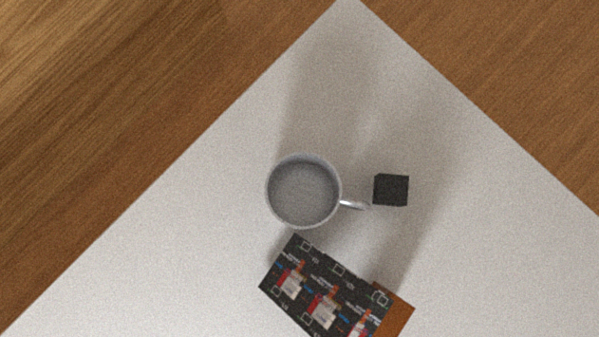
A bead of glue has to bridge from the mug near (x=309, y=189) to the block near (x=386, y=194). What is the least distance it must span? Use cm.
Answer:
Roughly 1 centimeter
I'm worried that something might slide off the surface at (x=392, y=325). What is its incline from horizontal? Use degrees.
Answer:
Roughly 0°
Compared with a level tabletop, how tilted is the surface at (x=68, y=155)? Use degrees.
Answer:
Roughly 90°
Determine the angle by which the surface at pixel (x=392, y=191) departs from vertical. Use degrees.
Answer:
Roughly 90°
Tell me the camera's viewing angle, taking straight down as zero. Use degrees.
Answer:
Roughly 7°
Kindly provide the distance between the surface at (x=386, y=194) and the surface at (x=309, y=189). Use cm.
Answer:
Roughly 9 centimeters
